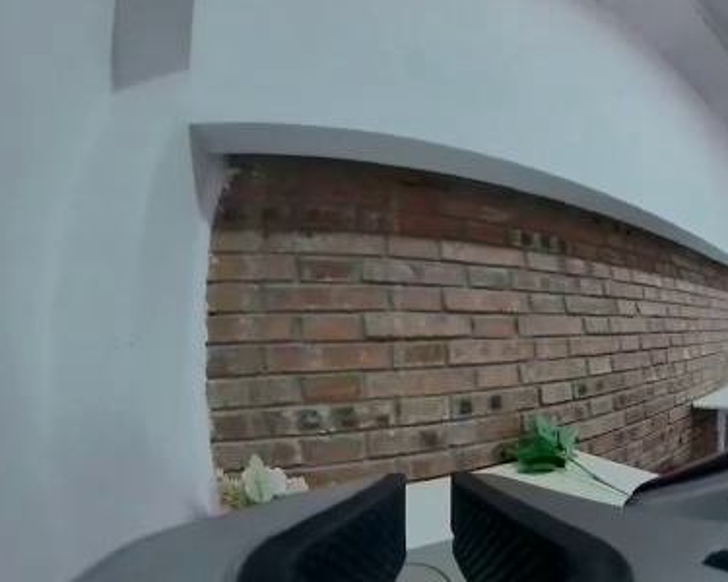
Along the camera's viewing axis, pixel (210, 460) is 469 mm out.
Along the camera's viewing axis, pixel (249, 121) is 483 mm out.
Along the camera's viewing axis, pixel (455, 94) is 565 mm out.
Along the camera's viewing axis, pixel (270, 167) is 633 mm out.
